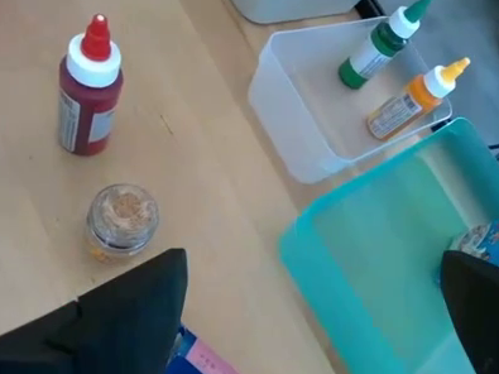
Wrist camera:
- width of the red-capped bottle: 3.4 centimetres
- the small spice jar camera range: 23.6 centimetres
